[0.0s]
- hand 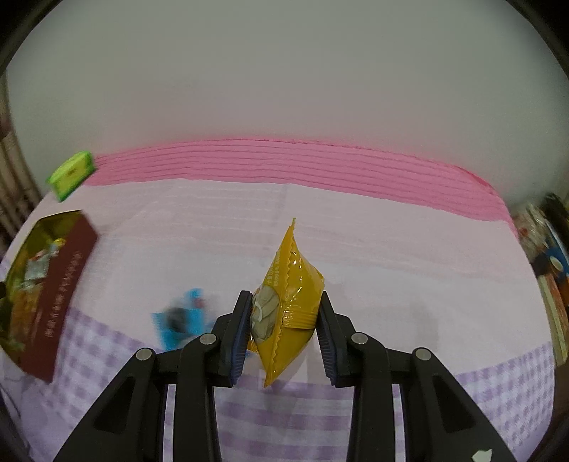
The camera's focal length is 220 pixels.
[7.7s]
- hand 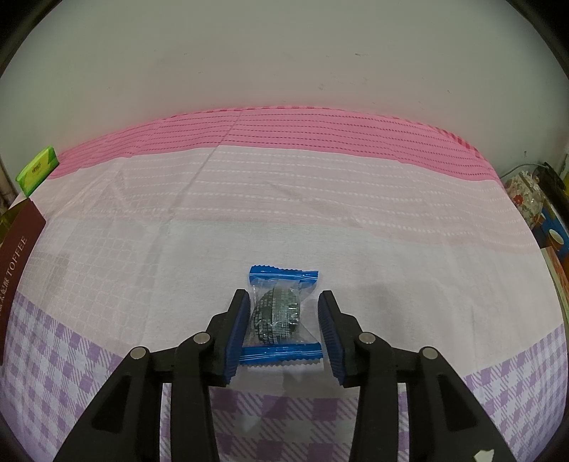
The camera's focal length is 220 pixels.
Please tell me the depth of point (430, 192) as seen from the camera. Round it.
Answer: Approximately 20 cm
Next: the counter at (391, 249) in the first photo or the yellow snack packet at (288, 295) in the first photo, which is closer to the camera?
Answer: The yellow snack packet
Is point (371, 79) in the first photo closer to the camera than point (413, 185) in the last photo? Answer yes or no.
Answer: No
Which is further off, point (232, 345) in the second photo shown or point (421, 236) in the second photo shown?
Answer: Point (421, 236) in the second photo shown
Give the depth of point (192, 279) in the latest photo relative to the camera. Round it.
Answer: Approximately 13 cm
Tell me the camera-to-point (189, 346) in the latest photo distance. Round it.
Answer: Approximately 7 cm
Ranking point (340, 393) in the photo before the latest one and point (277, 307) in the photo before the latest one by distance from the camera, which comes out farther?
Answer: Point (340, 393) in the photo before the latest one
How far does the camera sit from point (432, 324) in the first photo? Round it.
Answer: Approximately 17 cm
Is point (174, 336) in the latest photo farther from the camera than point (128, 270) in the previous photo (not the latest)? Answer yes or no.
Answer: No
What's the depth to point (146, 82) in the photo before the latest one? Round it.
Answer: Approximately 30 cm
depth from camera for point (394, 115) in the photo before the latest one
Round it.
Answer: Approximately 32 cm
